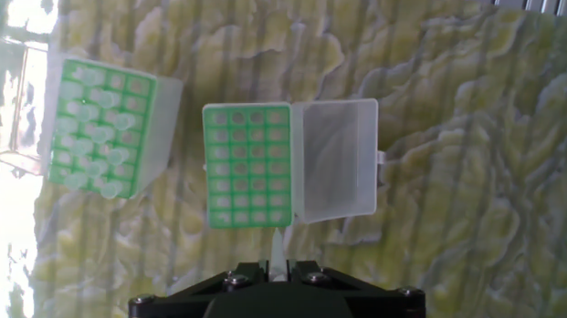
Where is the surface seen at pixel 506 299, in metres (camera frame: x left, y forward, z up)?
(-0.308, 0.574, -0.194)

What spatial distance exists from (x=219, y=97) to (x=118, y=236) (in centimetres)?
23.2

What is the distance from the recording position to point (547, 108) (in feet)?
1.728

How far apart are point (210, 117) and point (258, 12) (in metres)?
0.182

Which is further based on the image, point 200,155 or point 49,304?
point 49,304

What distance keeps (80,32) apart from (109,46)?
0.037m

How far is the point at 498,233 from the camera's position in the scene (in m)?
0.557

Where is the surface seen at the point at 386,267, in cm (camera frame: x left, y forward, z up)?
(-14.1, 56.6, -14.8)

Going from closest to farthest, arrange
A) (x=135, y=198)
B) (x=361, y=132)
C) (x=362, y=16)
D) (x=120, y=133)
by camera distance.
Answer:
(x=120, y=133), (x=361, y=132), (x=362, y=16), (x=135, y=198)

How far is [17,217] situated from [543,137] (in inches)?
27.37

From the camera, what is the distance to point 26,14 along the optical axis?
501 millimetres

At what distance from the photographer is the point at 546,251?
0.562 meters

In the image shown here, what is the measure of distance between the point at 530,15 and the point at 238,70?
365 millimetres

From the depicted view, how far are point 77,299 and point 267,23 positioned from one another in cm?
45.1

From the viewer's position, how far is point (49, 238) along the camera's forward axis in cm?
55.6

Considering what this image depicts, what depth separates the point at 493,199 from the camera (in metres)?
0.548

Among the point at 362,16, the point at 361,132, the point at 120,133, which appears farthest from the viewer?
the point at 362,16

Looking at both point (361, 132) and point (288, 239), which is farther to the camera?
point (288, 239)

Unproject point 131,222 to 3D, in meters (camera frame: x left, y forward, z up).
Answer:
(0.203, 0.552, -0.085)

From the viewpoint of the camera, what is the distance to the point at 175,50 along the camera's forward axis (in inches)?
20.10

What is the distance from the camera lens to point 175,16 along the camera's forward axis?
0.503m

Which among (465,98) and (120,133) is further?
(465,98)

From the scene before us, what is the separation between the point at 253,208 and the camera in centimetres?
41.1
